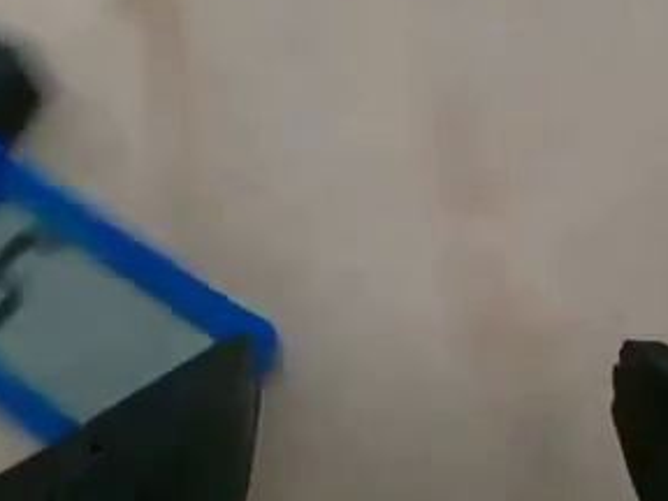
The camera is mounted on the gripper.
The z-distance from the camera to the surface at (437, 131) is 144 mm.
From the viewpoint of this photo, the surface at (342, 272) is 134 mm away.
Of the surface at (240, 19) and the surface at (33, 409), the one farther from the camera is the surface at (240, 19).
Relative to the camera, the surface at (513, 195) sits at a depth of 139 mm.
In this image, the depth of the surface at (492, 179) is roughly 141 mm.
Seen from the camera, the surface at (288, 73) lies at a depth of 149 mm.
